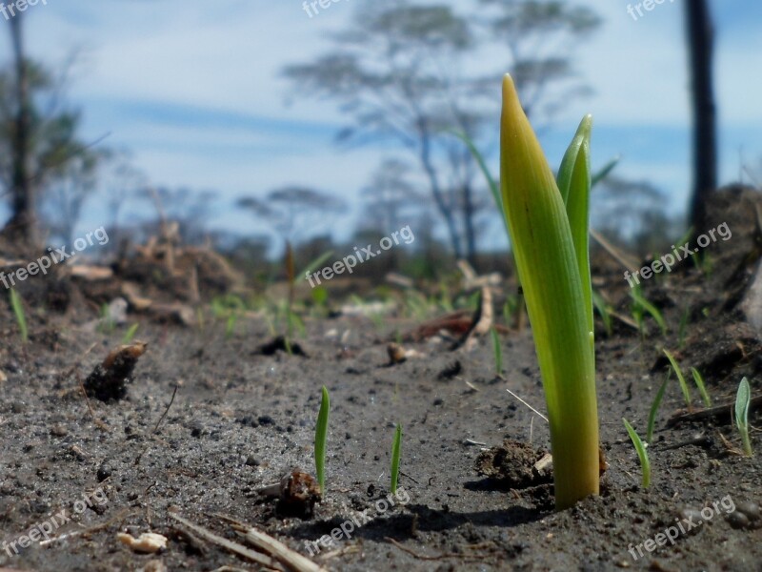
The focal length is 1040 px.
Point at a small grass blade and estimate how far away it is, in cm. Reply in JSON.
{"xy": [322, 439], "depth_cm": 27.4}
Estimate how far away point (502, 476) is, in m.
0.292
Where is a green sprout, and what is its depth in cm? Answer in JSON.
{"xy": [553, 285], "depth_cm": 25.5}
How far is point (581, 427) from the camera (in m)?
0.263
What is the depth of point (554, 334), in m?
0.259
